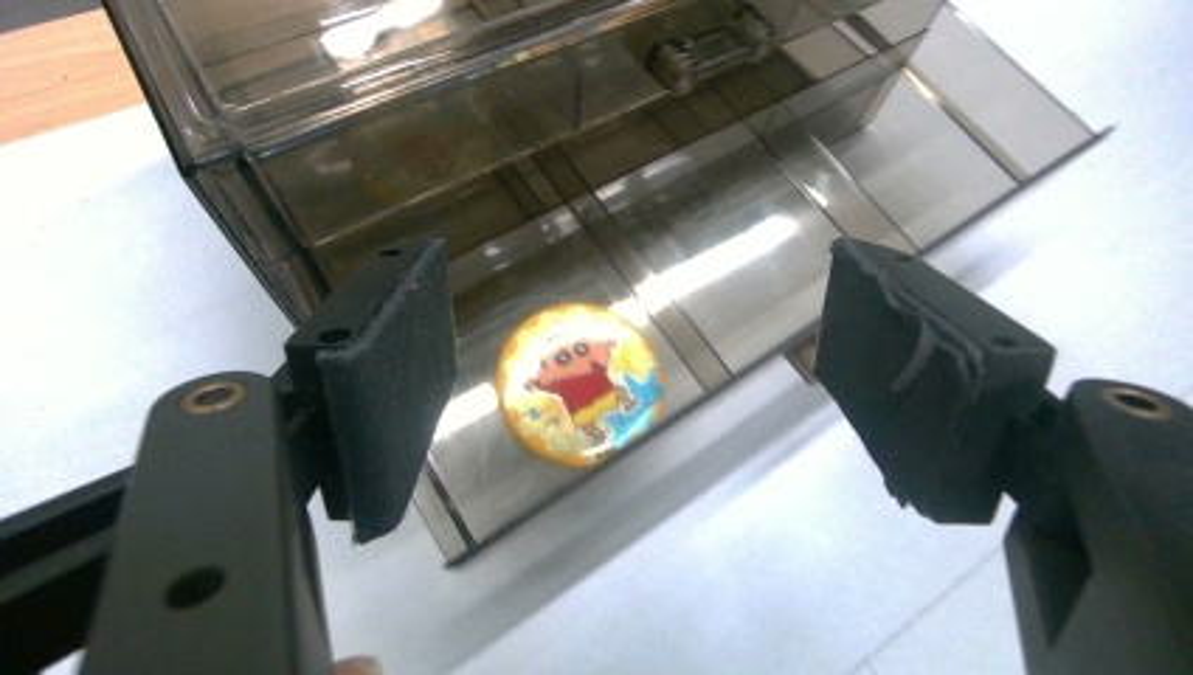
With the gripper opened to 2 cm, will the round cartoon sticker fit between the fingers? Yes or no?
No.
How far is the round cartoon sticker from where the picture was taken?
15.7 cm.
